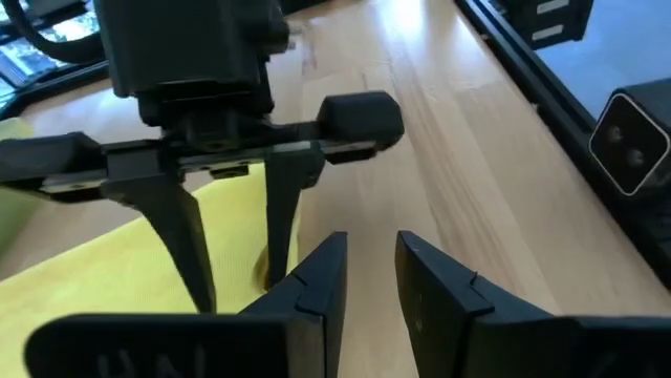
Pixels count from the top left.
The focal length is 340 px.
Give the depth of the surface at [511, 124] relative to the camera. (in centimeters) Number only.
25.9

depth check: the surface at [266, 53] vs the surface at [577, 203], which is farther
surface at [577, 203]

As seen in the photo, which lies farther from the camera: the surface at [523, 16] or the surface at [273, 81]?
surface at [523, 16]

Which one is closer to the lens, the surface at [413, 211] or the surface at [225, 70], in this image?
surface at [225, 70]

